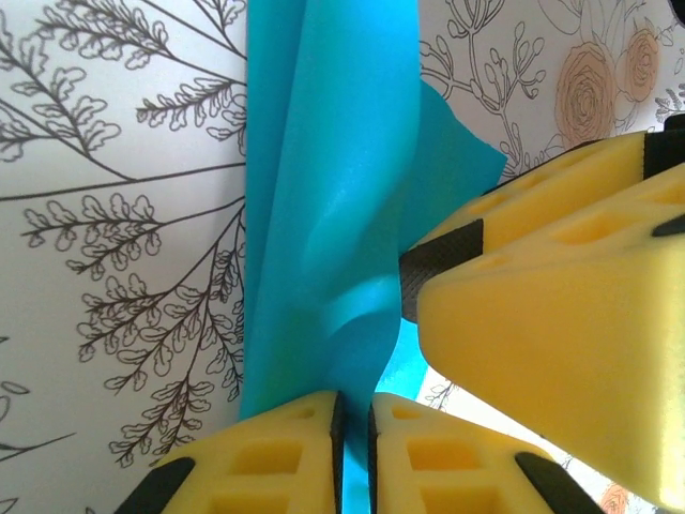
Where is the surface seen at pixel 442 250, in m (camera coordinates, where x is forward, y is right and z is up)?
(0.094, 0.022, 0.002)

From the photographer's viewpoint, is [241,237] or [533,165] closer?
[241,237]

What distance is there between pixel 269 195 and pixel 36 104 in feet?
0.126

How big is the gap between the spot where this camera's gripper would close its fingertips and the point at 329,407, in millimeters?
16

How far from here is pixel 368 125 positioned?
0.277 feet

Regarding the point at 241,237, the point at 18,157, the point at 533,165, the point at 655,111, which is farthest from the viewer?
the point at 655,111

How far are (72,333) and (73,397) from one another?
11 millimetres

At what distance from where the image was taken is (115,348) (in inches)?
2.83

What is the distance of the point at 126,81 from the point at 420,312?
0.202 ft

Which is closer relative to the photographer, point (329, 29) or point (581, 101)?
point (329, 29)

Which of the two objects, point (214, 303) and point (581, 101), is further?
point (581, 101)

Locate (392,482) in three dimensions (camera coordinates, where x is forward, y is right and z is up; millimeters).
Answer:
(58, 6, -31)

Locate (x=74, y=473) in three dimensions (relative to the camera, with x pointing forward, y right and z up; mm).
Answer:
(71, -47, -37)

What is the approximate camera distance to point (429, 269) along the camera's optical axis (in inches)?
3.71

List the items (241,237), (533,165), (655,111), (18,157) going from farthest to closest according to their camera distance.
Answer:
1. (655,111)
2. (533,165)
3. (241,237)
4. (18,157)

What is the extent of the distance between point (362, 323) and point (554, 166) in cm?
6.5

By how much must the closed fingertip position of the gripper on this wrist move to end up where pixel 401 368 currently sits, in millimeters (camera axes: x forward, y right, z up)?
(14, 13, 6)

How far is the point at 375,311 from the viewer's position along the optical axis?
0.300 feet

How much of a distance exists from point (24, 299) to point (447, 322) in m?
0.067

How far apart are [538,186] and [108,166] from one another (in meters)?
0.086

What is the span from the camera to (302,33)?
77 mm

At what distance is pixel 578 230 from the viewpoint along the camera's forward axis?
0.066 m

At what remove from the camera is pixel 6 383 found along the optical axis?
0.210ft

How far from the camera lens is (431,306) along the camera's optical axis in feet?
0.229

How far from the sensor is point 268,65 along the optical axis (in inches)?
3.08

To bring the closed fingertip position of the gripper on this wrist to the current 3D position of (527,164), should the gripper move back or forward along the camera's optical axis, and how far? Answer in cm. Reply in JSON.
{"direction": "forward", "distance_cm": 3.5}

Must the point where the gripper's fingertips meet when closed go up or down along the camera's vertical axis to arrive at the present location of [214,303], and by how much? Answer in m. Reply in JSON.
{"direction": "up", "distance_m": 0.025}
